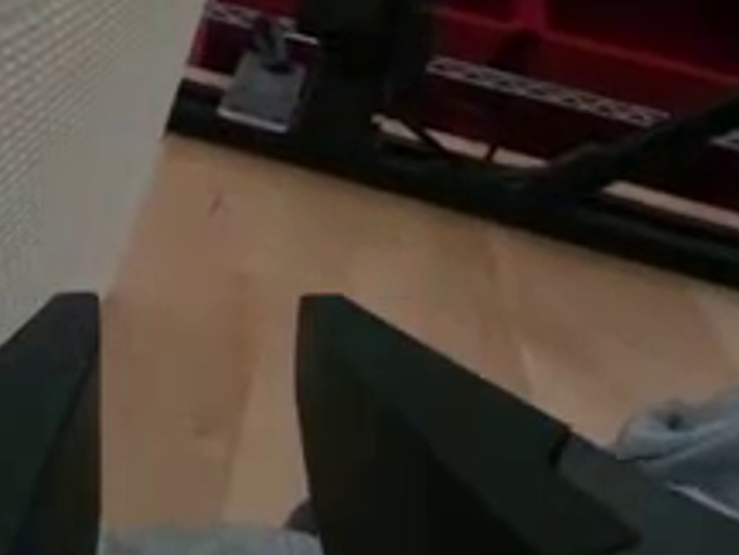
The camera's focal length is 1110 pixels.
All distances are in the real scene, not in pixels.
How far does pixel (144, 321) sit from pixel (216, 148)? 10.3 inches
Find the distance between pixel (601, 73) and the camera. 67.3 inches
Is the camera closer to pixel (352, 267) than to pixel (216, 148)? yes
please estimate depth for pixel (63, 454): 2.9 inches
